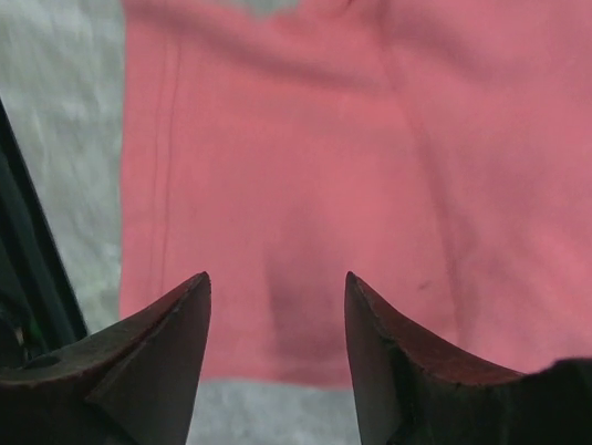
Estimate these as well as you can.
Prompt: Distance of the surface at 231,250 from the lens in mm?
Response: 209 mm

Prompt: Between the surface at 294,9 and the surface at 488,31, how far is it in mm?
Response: 76 mm

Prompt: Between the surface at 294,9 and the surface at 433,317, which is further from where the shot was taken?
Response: the surface at 433,317

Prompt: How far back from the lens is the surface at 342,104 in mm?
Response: 184 mm

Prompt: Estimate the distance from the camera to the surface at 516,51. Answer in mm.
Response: 172 mm

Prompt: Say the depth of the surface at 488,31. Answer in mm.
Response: 171 mm

